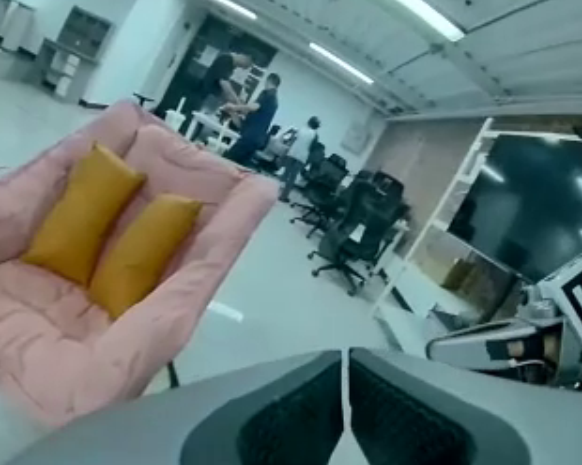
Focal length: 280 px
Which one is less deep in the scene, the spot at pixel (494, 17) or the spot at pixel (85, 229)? The spot at pixel (85, 229)
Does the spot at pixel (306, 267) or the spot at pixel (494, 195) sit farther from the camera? The spot at pixel (306, 267)
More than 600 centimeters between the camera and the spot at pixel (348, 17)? Nope
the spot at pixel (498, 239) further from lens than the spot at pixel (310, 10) Nope
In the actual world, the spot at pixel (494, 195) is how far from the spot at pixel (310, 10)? Approximately 410 centimeters
